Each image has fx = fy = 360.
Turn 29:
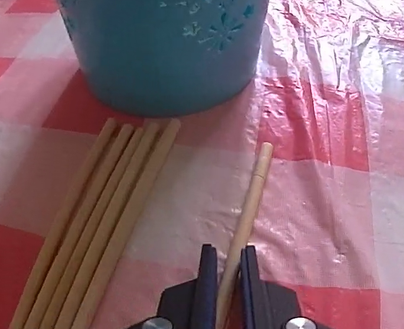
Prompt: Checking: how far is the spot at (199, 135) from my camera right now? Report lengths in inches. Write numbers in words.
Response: seven inches

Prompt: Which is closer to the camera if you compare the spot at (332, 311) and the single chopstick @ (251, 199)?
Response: the spot at (332, 311)

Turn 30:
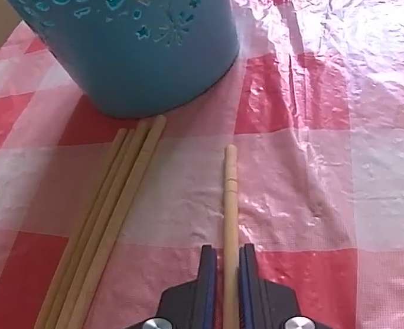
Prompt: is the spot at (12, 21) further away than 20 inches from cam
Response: yes

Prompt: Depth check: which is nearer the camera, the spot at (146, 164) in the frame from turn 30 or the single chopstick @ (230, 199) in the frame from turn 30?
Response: the single chopstick @ (230, 199) in the frame from turn 30

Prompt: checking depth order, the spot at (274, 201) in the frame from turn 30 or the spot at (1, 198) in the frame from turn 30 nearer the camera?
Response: the spot at (274, 201) in the frame from turn 30

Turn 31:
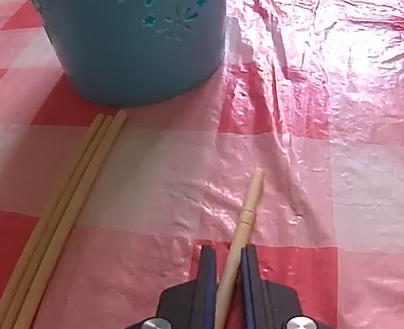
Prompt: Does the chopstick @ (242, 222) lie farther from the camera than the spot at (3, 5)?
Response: no

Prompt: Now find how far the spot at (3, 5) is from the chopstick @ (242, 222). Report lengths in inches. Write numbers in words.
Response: thirteen inches

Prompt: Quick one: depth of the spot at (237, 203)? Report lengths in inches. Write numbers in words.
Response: six inches

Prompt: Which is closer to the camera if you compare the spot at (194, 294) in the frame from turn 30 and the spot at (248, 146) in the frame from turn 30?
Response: the spot at (194, 294) in the frame from turn 30

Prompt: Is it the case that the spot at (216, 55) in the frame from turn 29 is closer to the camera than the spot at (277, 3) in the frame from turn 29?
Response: yes

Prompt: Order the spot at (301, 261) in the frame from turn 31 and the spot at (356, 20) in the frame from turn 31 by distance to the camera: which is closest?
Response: the spot at (301, 261) in the frame from turn 31

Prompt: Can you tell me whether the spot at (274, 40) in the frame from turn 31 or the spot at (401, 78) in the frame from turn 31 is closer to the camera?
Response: the spot at (401, 78) in the frame from turn 31

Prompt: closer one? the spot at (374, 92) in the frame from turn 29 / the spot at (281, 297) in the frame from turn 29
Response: the spot at (281, 297) in the frame from turn 29

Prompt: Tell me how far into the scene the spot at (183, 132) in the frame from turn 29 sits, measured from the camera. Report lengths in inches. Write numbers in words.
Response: seven inches

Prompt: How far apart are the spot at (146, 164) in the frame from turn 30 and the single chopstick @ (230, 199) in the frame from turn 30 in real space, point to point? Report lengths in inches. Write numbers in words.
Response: two inches

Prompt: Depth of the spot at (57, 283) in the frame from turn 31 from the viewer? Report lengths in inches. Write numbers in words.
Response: five inches

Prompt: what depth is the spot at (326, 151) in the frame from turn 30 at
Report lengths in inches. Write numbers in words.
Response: six inches

